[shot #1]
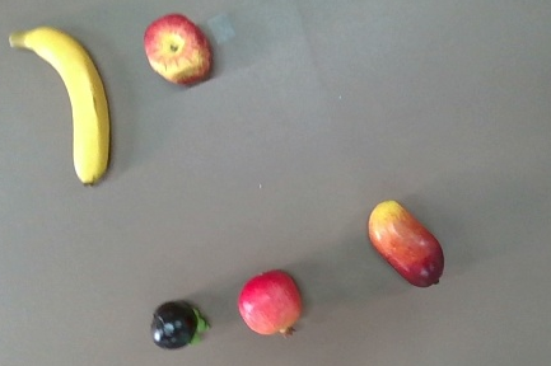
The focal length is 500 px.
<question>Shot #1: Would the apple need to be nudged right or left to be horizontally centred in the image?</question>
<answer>Right</answer>
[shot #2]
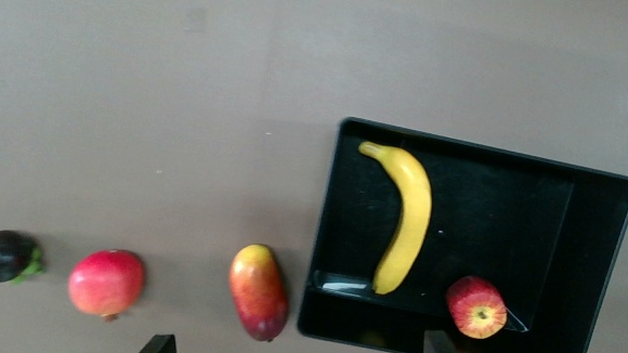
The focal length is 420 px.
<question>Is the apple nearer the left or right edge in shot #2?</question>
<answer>Right</answer>
